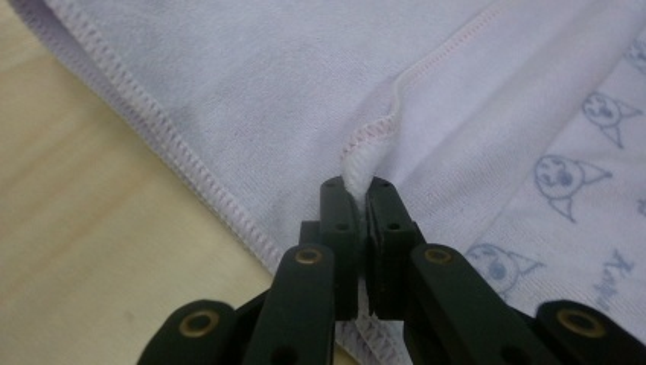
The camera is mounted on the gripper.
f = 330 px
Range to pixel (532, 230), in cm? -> Roughly 13.3 cm.
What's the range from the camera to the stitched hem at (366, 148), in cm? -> About 11.9 cm from the camera.
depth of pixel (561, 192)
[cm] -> The depth is 15.0 cm.
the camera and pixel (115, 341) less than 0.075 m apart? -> nope
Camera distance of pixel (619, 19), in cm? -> Approximately 20.6 cm.
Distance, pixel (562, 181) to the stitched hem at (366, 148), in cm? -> My estimate is 10.4 cm.
